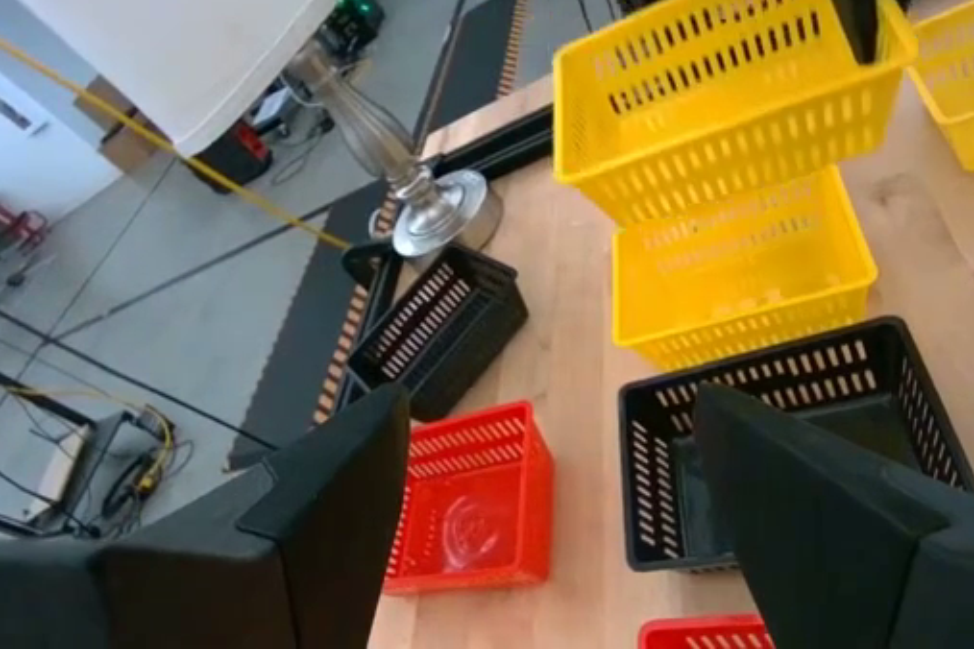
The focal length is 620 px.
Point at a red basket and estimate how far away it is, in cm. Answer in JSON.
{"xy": [473, 540], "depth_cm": 43.6}
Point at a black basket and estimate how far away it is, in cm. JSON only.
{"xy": [469, 294], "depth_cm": 59.9}
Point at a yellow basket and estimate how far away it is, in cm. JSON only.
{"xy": [742, 275], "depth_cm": 44.4}
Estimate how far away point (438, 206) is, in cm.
65.9
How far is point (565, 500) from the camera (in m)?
0.416
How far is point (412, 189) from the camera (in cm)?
64.9
